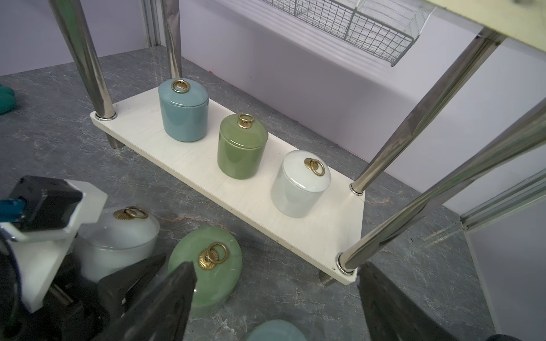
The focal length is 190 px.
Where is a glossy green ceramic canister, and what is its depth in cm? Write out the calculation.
Position in the image: (212, 283)
Edges: (188, 234), (227, 299)
Span in pixels = √((227 - 188)² + (299 - 234)²) = 76 px
Actual span ≈ 8.0 cm
Distance = focal length · actual span / span in pixels = 190 · 8.0 / 76 = 20.0 cm
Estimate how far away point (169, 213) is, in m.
0.326
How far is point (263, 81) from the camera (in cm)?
61.2
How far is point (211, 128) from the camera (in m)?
0.396
